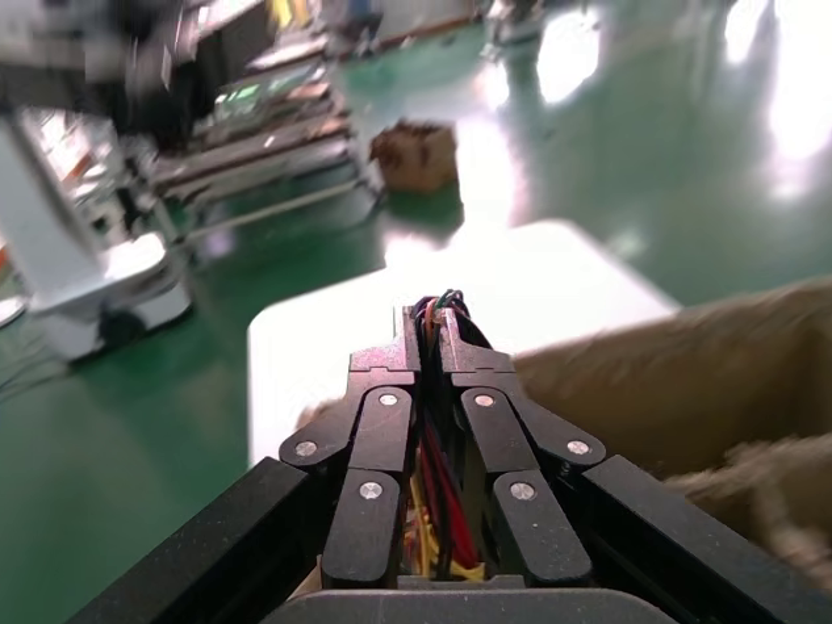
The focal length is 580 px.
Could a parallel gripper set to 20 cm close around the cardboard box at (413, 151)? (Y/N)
N
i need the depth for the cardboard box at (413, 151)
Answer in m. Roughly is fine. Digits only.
3.05
